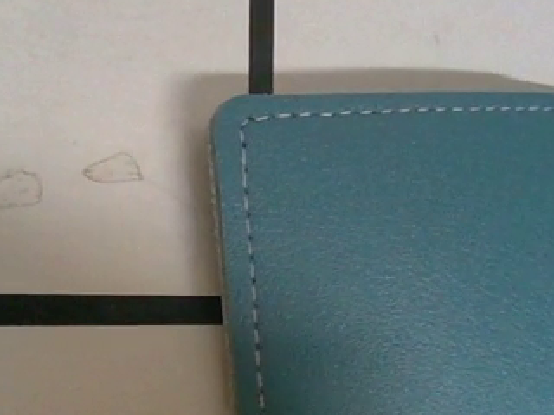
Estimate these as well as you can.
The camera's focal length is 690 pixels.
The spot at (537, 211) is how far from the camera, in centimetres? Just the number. 10.7
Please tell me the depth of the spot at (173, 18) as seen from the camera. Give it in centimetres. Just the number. 9.7
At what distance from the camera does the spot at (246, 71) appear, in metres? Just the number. 0.101
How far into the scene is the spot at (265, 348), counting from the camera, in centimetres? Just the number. 9.0
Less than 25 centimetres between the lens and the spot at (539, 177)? Yes.
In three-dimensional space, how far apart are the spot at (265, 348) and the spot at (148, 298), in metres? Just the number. 0.017
